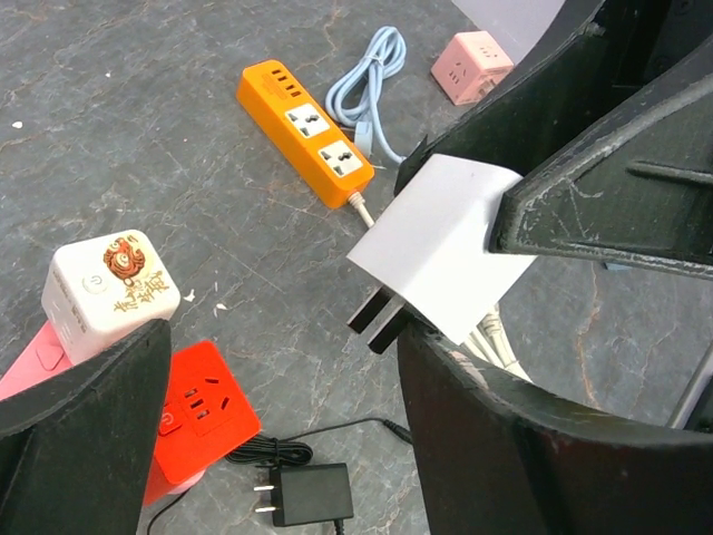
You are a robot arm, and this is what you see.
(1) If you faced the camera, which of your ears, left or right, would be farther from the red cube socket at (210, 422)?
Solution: Left
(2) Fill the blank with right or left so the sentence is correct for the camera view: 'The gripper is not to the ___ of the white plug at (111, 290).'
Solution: Left
